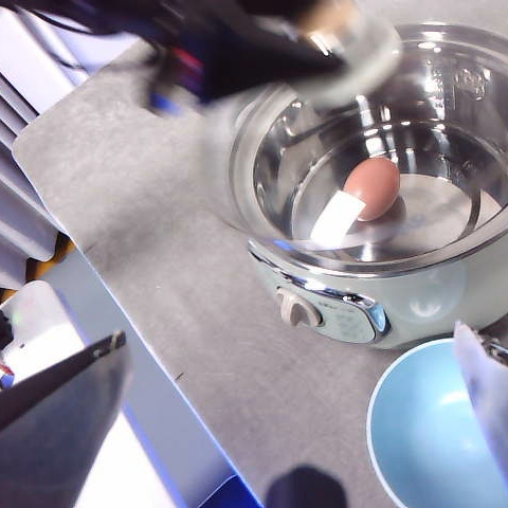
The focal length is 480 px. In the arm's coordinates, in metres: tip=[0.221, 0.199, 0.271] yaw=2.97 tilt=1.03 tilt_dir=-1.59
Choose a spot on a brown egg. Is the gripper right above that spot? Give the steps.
Brown egg: pixel (373, 182)
Where the gripper would land: (386, 505)
Gap right in the image ≈ 0.023 m, after correcting for the viewing angle (in raw pixels, the point is left of the landing spot)
Gap up in the image ≈ 0.214 m
Image right, in the arm's axes = (cos(yaw), sin(yaw)) = (cos(2.97), sin(2.97)) = (-0.985, 0.171)
Image up, in the arm's axes = (-sin(yaw), cos(yaw)) = (-0.171, -0.985)
Move = gap right × image right + gap up × image up = 0.023 × (-0.985, 0.171) + 0.214 × (-0.171, -0.985) = (-0.059, -0.207) m
Goal = tip + move = (0.221, 0.199) + (-0.059, -0.207) = (0.162, -0.008) m
Length of the move = √((-0.059)² + (-0.207)²) = 0.215 m
Lined up (within 0.02 m)? 0.215 ≥ 0.02, so no
